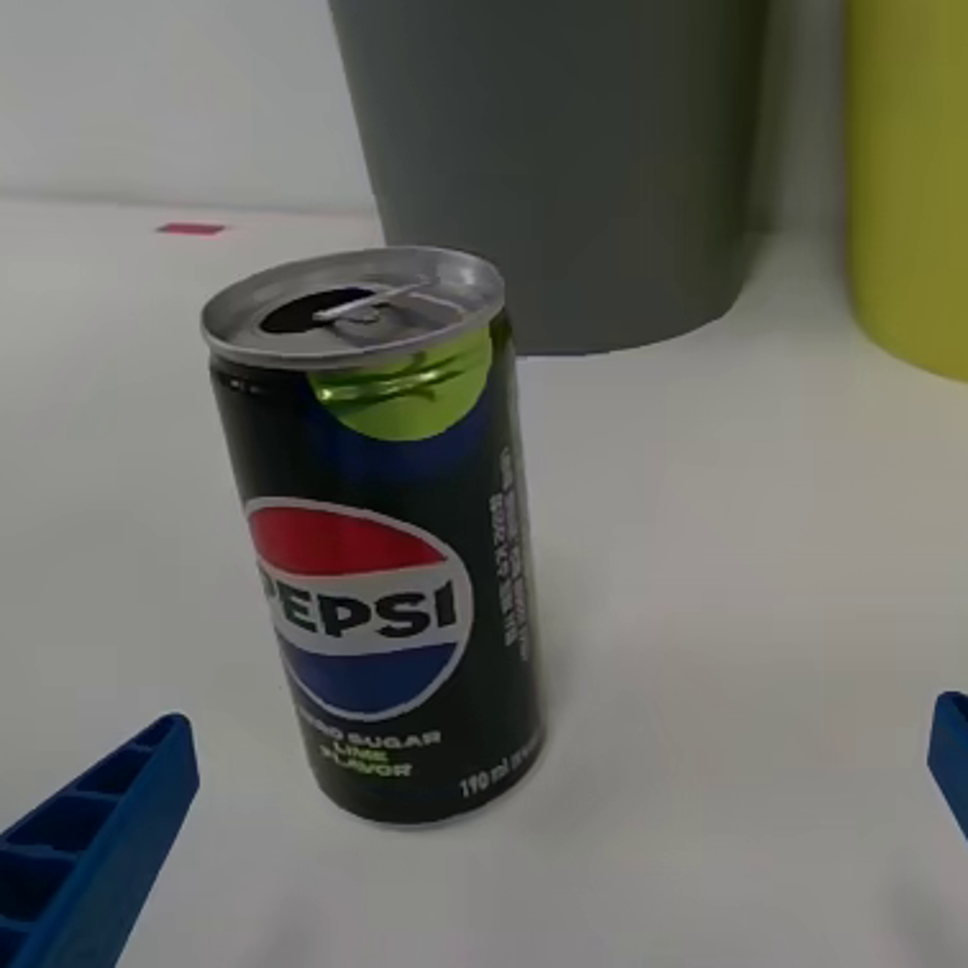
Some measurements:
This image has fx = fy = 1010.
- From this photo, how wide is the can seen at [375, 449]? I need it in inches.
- Approximately 1.9 inches.
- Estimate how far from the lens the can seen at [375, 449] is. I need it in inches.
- Looks like 6.2 inches.
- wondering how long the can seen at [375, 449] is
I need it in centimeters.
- Estimated 11.0 centimeters.
